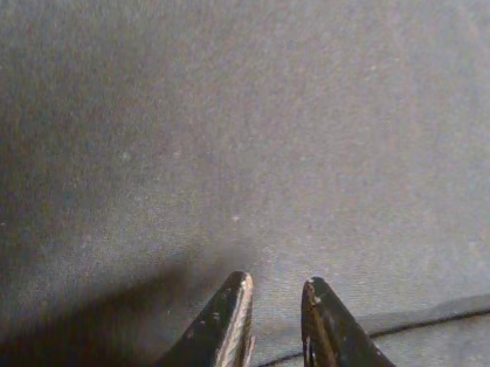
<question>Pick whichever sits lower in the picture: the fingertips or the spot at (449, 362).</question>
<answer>the spot at (449, 362)</answer>
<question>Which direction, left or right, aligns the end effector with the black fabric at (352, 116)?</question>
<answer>right</answer>
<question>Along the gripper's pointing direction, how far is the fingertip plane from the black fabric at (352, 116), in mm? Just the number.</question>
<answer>72</answer>
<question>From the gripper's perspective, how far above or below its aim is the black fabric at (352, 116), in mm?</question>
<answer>up by 21</answer>
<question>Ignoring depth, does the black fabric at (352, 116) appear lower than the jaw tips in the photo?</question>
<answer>no</answer>
